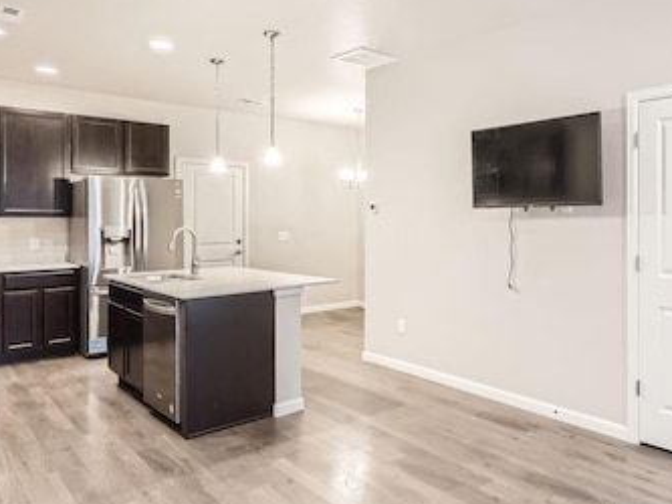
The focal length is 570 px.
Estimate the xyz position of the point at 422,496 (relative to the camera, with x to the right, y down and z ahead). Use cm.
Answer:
(45, 122, 289)

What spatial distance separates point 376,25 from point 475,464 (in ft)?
9.99

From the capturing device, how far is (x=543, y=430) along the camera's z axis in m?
3.65

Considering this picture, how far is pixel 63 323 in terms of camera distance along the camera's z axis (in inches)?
238

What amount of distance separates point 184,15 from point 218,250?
3936mm

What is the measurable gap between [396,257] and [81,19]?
3.04 metres

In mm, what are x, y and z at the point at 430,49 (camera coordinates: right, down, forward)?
(809, -1696, 4622)

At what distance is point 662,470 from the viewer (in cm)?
301

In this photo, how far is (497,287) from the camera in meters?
4.20

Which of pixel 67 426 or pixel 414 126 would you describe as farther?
pixel 414 126

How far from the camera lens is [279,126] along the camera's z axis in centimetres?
818

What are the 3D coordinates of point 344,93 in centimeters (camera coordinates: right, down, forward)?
(13, -180, 641)

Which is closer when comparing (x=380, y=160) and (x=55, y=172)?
(x=380, y=160)

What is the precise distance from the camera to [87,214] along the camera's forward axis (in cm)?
589

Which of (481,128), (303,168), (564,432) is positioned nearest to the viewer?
(564,432)

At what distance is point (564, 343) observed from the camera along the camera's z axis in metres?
3.75

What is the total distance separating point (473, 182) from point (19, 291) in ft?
14.3

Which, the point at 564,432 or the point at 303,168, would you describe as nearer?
the point at 564,432

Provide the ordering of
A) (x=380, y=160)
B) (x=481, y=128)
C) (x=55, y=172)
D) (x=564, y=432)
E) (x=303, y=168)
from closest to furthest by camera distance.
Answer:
(x=564, y=432), (x=481, y=128), (x=380, y=160), (x=55, y=172), (x=303, y=168)

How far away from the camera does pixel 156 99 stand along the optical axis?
6.98 meters

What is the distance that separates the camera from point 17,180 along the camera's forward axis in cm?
603

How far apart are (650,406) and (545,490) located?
3.13 ft

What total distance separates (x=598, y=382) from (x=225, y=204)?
5.37m
